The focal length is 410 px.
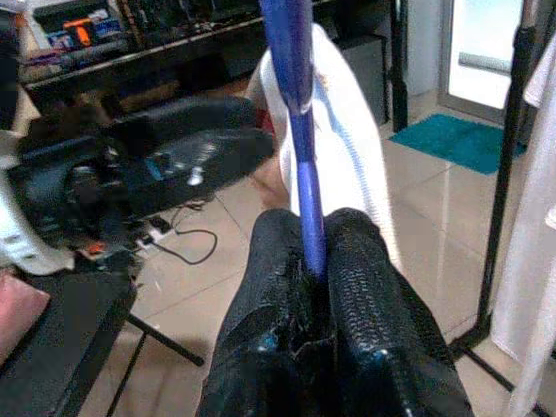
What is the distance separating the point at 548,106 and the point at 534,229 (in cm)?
22.6

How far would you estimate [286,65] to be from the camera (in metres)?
0.075

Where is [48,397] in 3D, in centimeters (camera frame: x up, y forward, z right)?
(-32.7, 72.2, -39.6)

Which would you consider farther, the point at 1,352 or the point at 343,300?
the point at 1,352

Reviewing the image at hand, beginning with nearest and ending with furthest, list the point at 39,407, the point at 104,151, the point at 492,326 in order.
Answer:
the point at 104,151 → the point at 39,407 → the point at 492,326

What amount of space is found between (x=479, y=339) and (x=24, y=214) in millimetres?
1038

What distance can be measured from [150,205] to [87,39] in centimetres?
141.1

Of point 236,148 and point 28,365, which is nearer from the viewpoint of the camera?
point 236,148

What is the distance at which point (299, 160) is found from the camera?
0.247ft

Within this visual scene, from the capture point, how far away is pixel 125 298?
2.904 feet

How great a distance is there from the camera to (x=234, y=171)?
17.4cm

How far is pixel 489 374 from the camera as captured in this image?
90.7 centimetres

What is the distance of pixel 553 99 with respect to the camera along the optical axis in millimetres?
623

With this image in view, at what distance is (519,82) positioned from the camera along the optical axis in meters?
0.654

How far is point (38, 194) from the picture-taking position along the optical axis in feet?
0.527

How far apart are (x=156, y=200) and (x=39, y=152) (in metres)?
0.048

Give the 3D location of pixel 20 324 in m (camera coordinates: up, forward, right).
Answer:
(-0.231, 0.829, -0.513)

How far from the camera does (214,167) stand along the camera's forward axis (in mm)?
170

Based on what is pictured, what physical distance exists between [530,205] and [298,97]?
0.811 m

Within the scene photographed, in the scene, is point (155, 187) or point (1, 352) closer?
point (155, 187)

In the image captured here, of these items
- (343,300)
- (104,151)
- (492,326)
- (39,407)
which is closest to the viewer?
(343,300)

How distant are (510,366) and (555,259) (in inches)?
17.34

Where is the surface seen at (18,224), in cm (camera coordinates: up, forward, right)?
(-0.6, 15.9, -10.0)
